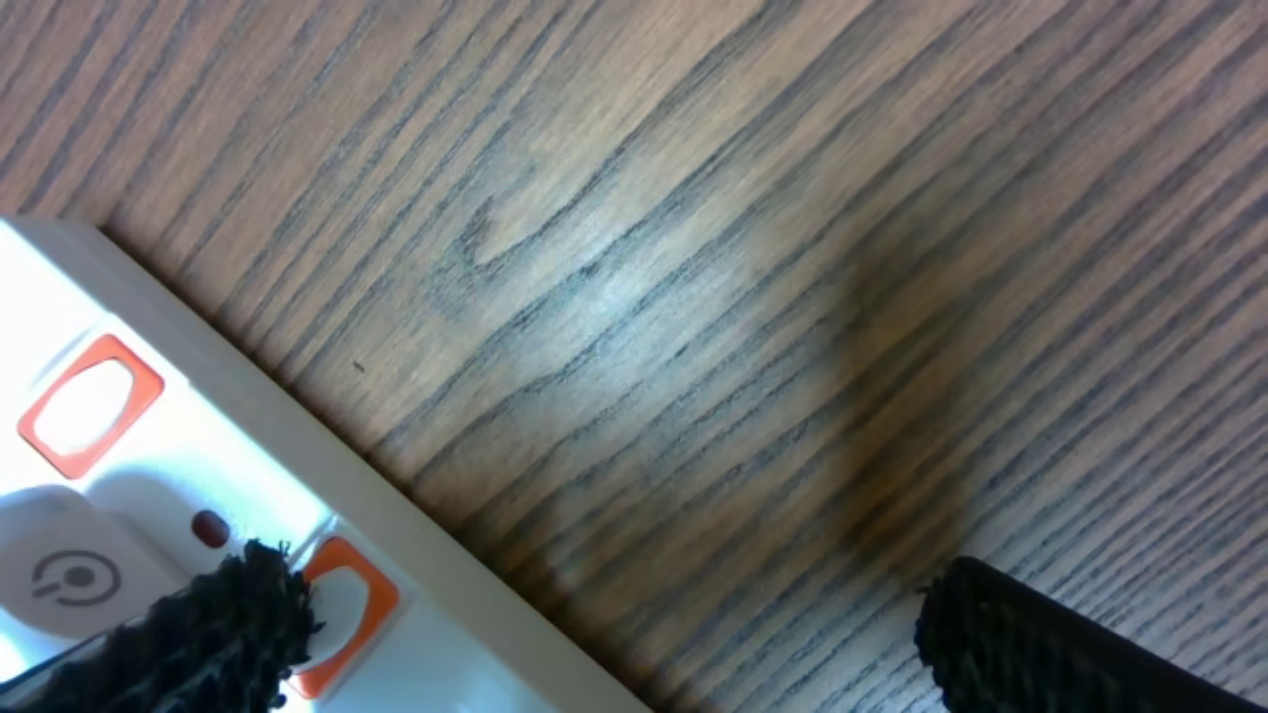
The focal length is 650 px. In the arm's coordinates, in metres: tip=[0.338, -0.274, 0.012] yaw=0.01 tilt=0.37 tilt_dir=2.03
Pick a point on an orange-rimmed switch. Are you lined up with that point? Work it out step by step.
Orange-rimmed switch: pixel (104, 393)
Where the gripper would land: (647, 536)
Offset right in the picture ≈ -0.090 m
Offset up in the picture ≈ 0.026 m
Picture right, in the arm's axes = (cos(yaw), sin(yaw)) = (cos(0.01), sin(0.01)) = (1.000, 0.010)
Picture up, in the arm's axes = (-sin(yaw), cos(yaw)) = (-0.010, 1.000)
Move = offset right * picture right + offset up * picture up = -0.090 * (1.000, 0.010) + 0.026 * (-0.010, 1.000) = (-0.090, 0.025) m
New position = tip + move = (0.338, -0.274) + (-0.090, 0.025) = (0.248, -0.249) m
Distance to move = sqrt((-0.090)^2 + 0.025^2) = 0.093 m
Lined up (within 0.02 m)? 0.093 >= 0.02, so no
